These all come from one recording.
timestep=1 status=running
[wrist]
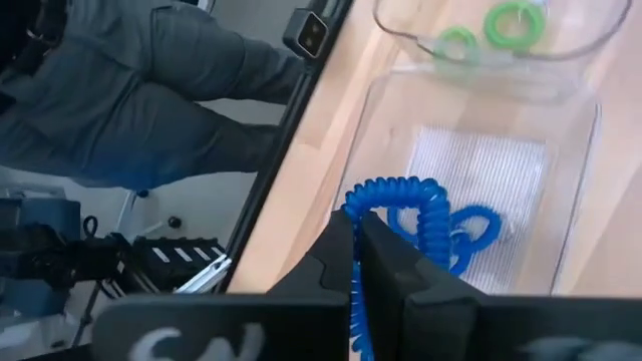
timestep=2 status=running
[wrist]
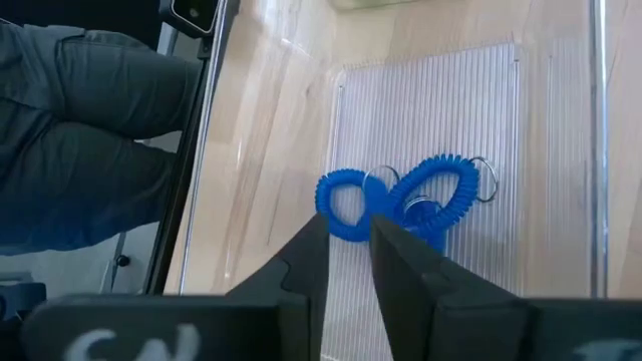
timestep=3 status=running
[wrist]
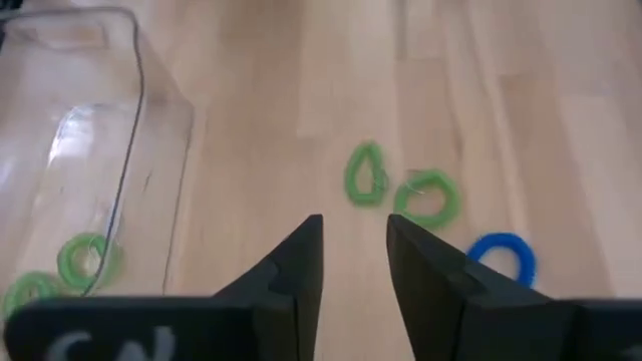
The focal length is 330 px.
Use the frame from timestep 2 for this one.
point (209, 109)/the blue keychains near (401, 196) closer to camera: blue keychains near (401, 196)
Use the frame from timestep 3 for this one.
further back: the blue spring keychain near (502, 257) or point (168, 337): blue spring keychain near (502, 257)
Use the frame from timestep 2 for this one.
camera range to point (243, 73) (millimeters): 314
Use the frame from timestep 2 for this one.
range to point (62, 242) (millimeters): 646
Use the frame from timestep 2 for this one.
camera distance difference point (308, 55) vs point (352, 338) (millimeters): 64
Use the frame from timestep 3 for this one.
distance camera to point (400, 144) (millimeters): 294
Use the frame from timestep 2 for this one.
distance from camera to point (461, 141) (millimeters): 193
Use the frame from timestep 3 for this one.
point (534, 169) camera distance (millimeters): 275
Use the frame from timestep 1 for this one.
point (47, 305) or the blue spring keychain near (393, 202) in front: blue spring keychain near (393, 202)
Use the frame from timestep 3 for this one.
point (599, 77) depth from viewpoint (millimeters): 297
